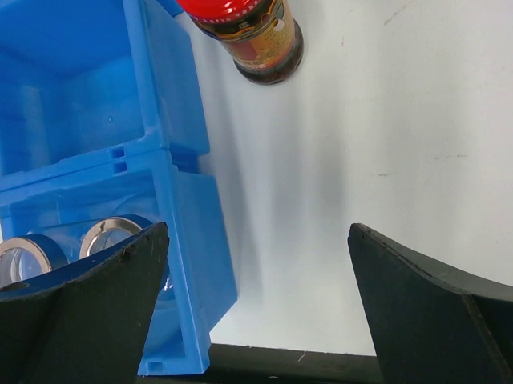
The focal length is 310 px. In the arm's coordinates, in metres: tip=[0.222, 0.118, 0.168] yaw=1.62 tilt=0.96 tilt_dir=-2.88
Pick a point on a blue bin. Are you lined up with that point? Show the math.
Blue bin: pixel (175, 182)
Where the gripper would land if lowered vertically: (307, 217)
Error right in the image ≈ -0.074 m
Error up in the image ≈ 0.029 m
Image right, in the arm's axes = (cos(yaw), sin(yaw)) = (cos(1.62), sin(1.62)) = (-0.049, 0.999)
Image up, in the arm's axes = (-sin(yaw), cos(yaw)) = (-0.999, -0.049)
Move = error right × image right + error up × image up = -0.074 × (-0.049, 0.999) + 0.029 × (-0.999, -0.049) = (-0.025, -0.075) m
Goal = tip + move = (0.222, 0.118) + (-0.025, -0.075) = (0.197, 0.043) m
Distance to move = √((-0.025)² + (-0.075)²) = 0.079 m
Lined up (within 0.02 m)? 0.079 ≥ 0.02, so no
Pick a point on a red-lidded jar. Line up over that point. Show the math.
Red-lidded jar: pixel (259, 31)
Where the gripper would land if lowered vertically: (307, 217)
Error right in the image ≈ -0.013 m
Error up in the image ≈ 0.125 m
Image right, in the arm's axes = (cos(yaw), sin(yaw)) = (cos(1.62), sin(1.62)) = (-0.049, 0.999)
Image up, in the arm's axes = (-sin(yaw), cos(yaw)) = (-0.999, -0.049)
Move = error right × image right + error up × image up = -0.013 × (-0.049, 0.999) + 0.125 × (-0.999, -0.049) = (-0.124, -0.019) m
Goal = tip + move = (0.222, 0.118) + (-0.124, -0.019) = (0.098, 0.099) m
Distance to move = √((-0.124)² + (-0.019)²) = 0.125 m
Lined up already (within 0.02 m)? 0.125 ≥ 0.02, so no
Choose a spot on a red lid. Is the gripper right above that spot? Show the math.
Red lid: pixel (207, 11)
Where the gripper would land if lowered vertically: (307, 217)
Error right in the image ≈ -0.033 m
Error up in the image ≈ 0.122 m
Image right, in the arm's axes = (cos(yaw), sin(yaw)) = (cos(1.62), sin(1.62)) = (-0.049, 0.999)
Image up, in the arm's axes = (-sin(yaw), cos(yaw)) = (-0.999, -0.049)
Move = error right × image right + error up × image up = -0.033 × (-0.049, 0.999) + 0.122 × (-0.999, -0.049) = (-0.120, -0.039) m
Goal = tip + move = (0.222, 0.118) + (-0.120, -0.039) = (0.102, 0.079) m
Distance to move = √((-0.120)² + (-0.039)²) = 0.126 m
Lined up (within 0.02 m)? 0.126 ≥ 0.02, so no
